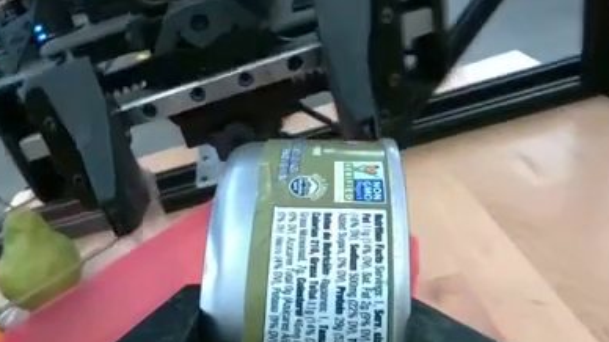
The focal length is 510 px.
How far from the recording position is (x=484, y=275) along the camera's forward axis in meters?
0.386

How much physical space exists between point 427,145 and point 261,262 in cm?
49.8

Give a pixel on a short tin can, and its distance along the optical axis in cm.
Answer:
(305,300), 8.8 cm

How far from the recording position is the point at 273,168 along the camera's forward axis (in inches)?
4.10

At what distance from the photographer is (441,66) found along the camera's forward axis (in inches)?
8.53

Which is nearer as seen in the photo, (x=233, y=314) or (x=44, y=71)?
(x=233, y=314)

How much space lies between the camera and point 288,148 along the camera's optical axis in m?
0.110

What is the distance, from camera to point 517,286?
1.217 ft

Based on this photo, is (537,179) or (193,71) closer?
(193,71)

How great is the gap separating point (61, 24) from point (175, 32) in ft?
2.953

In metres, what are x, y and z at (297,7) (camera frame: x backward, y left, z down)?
(-0.208, 0.004, -0.064)

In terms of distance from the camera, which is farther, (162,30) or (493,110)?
(493,110)

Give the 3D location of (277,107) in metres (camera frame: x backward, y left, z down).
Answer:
(-0.220, 0.012, -0.027)

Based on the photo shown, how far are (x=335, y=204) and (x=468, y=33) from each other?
1.564 ft

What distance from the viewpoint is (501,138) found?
1.786 ft

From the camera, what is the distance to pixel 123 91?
0.654ft

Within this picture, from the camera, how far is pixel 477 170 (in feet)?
1.659

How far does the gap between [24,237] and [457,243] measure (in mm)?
372
